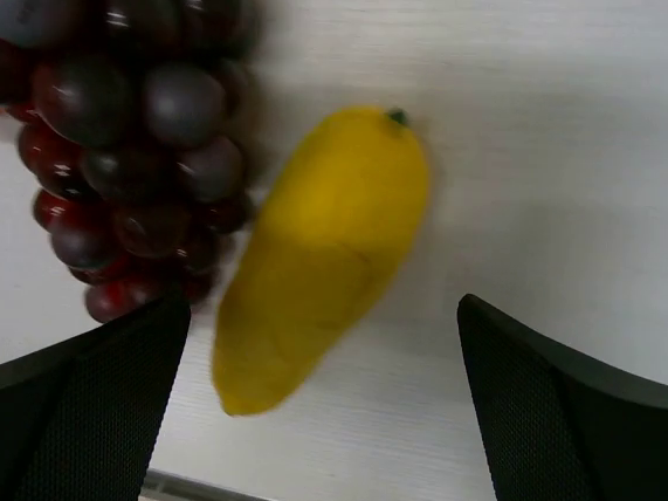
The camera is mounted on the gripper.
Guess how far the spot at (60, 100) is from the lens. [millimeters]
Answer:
96 mm.
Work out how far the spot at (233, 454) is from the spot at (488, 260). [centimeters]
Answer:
18.6 cm.
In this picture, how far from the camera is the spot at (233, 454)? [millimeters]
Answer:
257 mm.
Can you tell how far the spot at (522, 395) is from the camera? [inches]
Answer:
3.8 in.
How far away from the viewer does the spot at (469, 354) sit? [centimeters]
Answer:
13.8 cm.
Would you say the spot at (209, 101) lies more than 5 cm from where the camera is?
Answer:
Yes.
